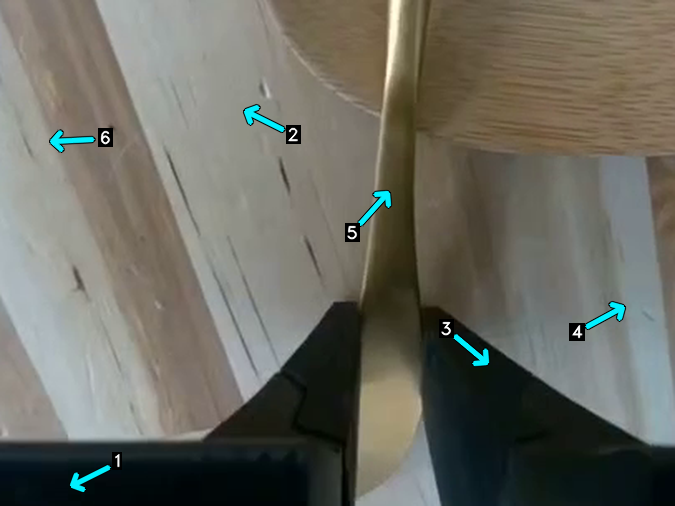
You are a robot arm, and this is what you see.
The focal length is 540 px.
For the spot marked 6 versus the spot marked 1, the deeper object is the spot marked 6.
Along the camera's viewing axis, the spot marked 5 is 8.7 cm out.
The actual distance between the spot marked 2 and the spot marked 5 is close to 2.6 cm.
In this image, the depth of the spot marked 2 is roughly 8.7 cm.
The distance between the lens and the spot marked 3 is 8.0 cm.
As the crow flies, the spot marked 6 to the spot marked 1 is 7.3 cm.
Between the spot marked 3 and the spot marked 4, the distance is 3.1 cm.
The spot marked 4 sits 9.3 cm from the camera.
